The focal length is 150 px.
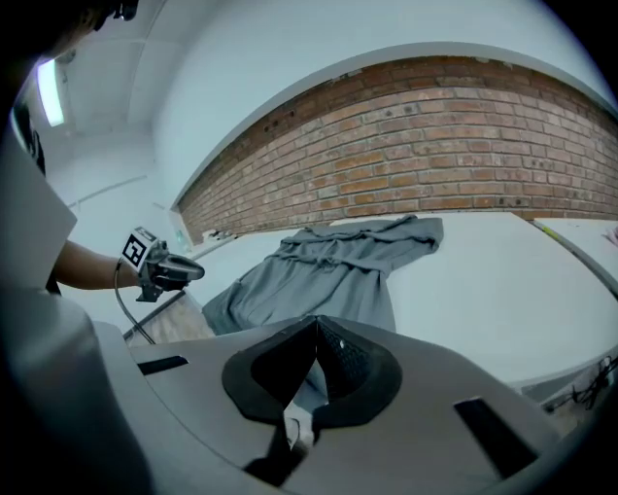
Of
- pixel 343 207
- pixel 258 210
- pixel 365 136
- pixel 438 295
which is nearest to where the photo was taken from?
pixel 438 295

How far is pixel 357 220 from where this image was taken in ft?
2.144

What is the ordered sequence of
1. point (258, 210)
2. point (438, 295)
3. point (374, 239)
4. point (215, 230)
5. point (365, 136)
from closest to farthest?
point (438, 295) → point (374, 239) → point (365, 136) → point (258, 210) → point (215, 230)

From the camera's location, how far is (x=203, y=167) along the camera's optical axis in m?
1.077

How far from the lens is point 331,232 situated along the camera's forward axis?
0.510m

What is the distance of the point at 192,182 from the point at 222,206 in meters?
0.589

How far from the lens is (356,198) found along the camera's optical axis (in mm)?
669

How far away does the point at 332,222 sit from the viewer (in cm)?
72.0

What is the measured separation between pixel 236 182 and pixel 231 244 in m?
0.484

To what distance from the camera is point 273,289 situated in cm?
29.7

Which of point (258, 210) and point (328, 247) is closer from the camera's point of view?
point (328, 247)

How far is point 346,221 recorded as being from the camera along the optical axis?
670mm

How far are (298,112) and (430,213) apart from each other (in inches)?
31.93

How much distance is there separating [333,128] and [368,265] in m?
0.669

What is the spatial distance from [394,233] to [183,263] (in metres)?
0.562

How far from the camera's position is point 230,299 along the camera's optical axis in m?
0.299

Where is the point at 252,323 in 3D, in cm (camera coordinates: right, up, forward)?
(-10.0, -13.2, 23.3)

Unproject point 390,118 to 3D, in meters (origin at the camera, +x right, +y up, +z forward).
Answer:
(0.329, 0.538, 0.435)

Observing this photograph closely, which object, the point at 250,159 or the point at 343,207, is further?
the point at 250,159

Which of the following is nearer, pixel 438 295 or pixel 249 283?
pixel 438 295

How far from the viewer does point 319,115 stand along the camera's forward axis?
0.563 m

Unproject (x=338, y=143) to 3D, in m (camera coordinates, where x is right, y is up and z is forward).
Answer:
(0.133, 0.486, 0.590)

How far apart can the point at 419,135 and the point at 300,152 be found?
0.566m
